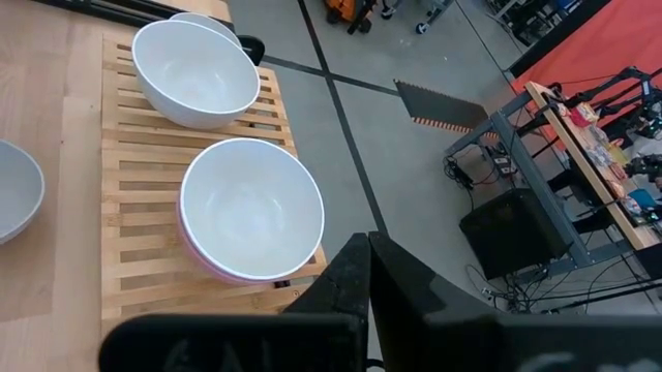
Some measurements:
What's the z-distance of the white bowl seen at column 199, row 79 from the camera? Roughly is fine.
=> It's about 45cm away.
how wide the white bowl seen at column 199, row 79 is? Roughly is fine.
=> About 15cm.
